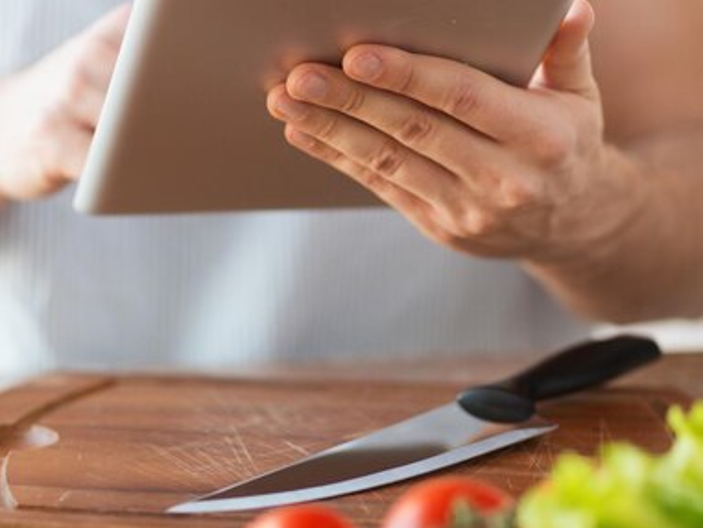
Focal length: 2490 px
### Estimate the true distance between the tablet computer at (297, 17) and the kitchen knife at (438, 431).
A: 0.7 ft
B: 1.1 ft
A

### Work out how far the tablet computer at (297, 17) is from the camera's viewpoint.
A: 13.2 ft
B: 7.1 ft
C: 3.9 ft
C

